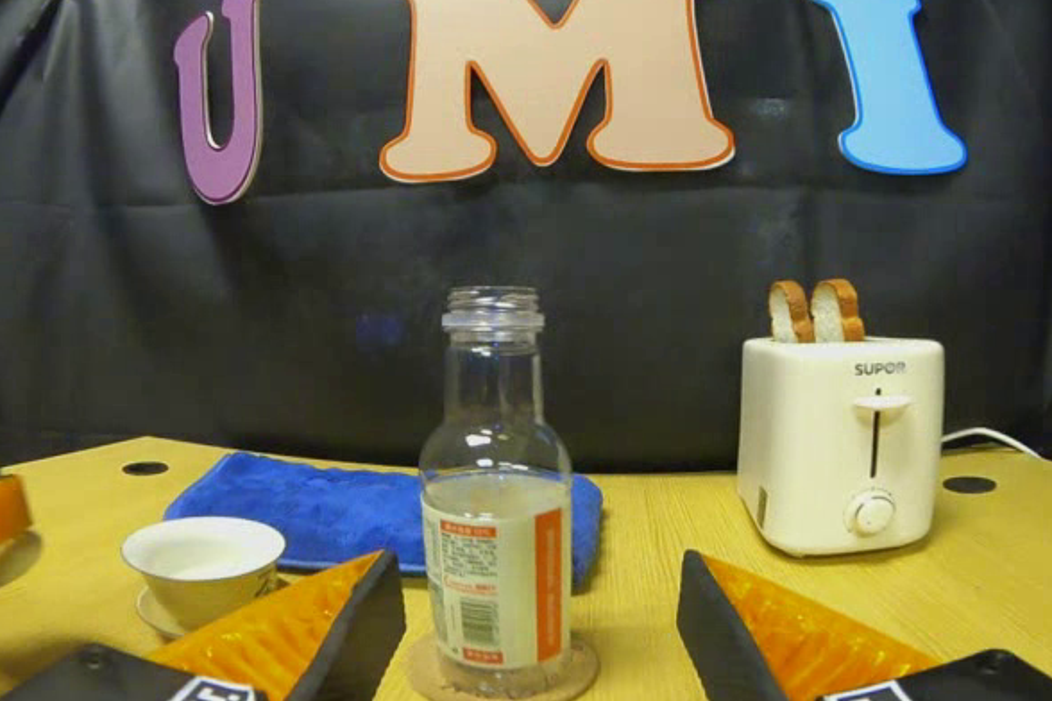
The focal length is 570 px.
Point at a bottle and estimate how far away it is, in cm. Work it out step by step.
Location: (494, 501)
Endpoints: (423, 500), (572, 497)
Size in pixels = √((572 - 423)² + (500 - 497)²) = 149 px
Physical size ≈ 6.0 cm
Depth = focal length × physical size / size in pixels = 570 × 6.0 / 149 = 23.0 cm
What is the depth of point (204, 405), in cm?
64.0
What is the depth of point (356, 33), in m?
0.583
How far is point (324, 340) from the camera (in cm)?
62.0
